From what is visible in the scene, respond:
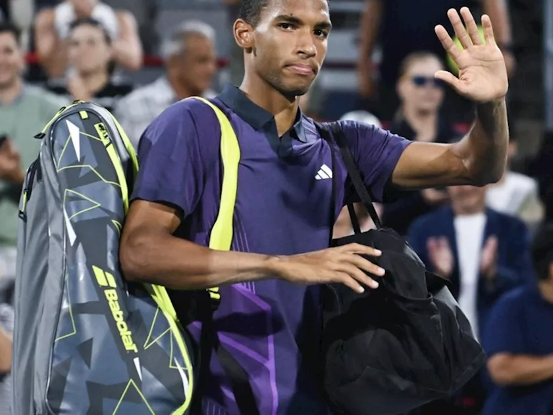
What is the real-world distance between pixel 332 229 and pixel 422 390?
586mm

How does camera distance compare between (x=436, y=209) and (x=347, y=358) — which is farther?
(x=436, y=209)

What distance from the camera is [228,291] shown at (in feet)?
20.6

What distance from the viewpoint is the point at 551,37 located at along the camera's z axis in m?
19.0

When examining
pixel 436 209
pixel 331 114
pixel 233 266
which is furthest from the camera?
pixel 331 114

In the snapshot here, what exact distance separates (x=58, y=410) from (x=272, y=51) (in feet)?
3.68

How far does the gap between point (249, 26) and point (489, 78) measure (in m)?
0.59

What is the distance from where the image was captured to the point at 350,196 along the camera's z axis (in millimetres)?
6877

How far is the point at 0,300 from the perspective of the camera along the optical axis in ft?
43.9

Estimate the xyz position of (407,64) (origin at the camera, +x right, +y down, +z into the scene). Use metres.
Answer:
(0.72, -0.78, 15.19)

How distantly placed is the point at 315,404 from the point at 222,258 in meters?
0.59

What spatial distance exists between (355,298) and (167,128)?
1.89 feet

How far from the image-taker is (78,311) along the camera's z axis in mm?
5913

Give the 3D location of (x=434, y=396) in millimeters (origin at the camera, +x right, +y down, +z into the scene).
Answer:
(360, 431, 6312)

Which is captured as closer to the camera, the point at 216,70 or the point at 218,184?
the point at 218,184

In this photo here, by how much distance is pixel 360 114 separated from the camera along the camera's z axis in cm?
1471

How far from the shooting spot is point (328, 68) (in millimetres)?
18966

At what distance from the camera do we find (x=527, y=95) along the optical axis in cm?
1981

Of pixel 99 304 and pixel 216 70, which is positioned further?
pixel 216 70

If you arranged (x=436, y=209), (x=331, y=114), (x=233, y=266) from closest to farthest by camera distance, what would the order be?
(x=233, y=266) → (x=436, y=209) → (x=331, y=114)

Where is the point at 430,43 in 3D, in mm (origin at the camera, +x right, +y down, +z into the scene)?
(885, -938, 15916)

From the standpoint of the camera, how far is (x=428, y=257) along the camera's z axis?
1342cm

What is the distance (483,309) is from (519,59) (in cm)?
761
